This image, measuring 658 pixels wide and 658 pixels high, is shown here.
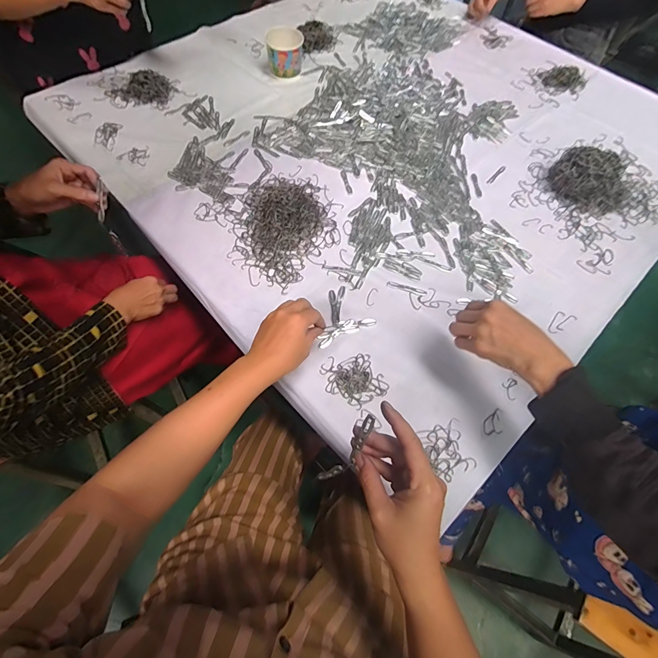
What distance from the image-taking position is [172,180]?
2.349 ft

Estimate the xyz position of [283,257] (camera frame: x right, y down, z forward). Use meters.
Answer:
(-0.082, -0.129, 0.640)

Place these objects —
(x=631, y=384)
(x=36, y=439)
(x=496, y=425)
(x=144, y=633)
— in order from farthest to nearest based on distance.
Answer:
1. (x=631, y=384)
2. (x=36, y=439)
3. (x=496, y=425)
4. (x=144, y=633)

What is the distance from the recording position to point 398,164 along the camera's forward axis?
751 millimetres

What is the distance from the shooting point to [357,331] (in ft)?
1.892

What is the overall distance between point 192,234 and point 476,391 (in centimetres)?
56.2

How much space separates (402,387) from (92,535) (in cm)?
40.0

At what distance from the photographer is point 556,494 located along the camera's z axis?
588 mm

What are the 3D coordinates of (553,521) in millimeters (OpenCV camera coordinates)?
(368, 315, 583)

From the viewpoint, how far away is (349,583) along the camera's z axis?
47.6 cm

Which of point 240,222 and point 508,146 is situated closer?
point 240,222

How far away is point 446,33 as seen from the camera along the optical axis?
39.96 inches

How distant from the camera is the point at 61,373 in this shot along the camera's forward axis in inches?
19.24

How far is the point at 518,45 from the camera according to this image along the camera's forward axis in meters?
1.012

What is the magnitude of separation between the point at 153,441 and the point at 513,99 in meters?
1.082

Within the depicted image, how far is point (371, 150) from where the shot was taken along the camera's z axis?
30.36 inches

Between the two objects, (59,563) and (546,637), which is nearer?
(59,563)

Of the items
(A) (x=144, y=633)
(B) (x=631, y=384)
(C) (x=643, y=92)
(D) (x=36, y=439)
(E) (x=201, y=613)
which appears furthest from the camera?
(B) (x=631, y=384)

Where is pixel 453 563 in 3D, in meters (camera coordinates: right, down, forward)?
(0.365, 0.689, 1.045)

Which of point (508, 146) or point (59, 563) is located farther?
point (508, 146)

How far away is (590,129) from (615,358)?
0.997 m

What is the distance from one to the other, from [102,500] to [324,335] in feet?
1.140

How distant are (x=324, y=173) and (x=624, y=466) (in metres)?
0.676
